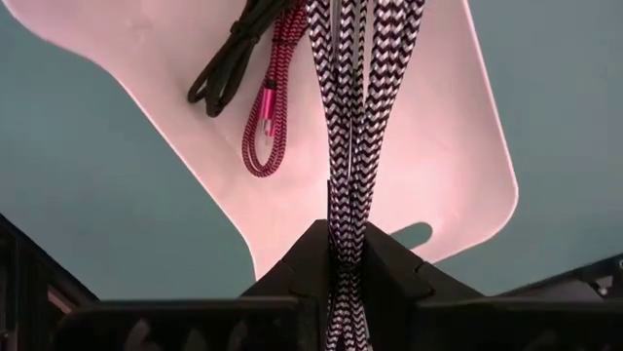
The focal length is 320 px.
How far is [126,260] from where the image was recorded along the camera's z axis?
257 millimetres

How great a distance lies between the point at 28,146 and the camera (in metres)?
0.20

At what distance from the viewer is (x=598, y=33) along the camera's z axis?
252 millimetres

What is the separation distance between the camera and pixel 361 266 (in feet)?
0.30

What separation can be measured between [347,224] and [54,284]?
276 millimetres

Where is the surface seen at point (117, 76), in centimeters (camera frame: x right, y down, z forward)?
(-10.0, -5.2, 15.8)

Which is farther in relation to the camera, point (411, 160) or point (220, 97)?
point (411, 160)

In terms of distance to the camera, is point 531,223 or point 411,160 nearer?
point 411,160

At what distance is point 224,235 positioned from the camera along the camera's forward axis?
0.27m

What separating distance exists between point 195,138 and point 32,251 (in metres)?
0.16

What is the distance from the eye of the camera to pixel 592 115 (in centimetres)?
29.0

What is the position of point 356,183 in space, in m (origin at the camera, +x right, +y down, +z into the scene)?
(0.012, 0.001, 0.087)

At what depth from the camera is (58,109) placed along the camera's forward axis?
0.648ft

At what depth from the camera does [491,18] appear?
0.23 meters

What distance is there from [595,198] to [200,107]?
41.6cm

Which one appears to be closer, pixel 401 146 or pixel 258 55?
pixel 258 55

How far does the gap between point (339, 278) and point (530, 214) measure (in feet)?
1.09
